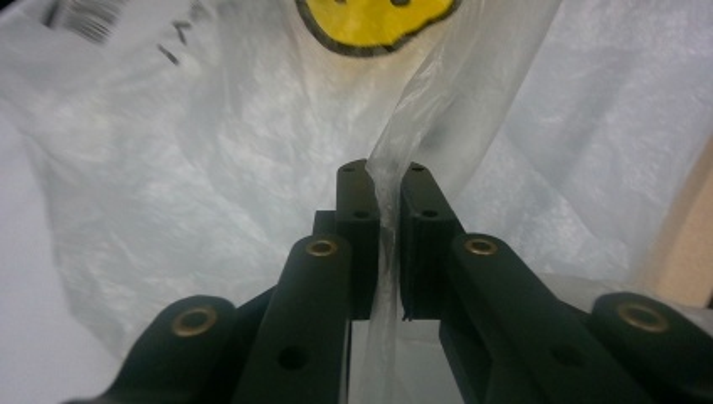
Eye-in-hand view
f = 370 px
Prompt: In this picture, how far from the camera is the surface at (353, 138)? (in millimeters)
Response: Seen from the camera, the surface at (353, 138) lies at a depth of 171 millimetres.

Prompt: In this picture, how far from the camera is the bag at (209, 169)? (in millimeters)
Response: Seen from the camera, the bag at (209, 169) lies at a depth of 183 millimetres.

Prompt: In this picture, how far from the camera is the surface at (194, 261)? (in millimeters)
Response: Seen from the camera, the surface at (194, 261) lies at a depth of 165 millimetres.

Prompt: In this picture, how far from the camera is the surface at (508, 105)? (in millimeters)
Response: Seen from the camera, the surface at (508, 105) lies at a depth of 164 millimetres.

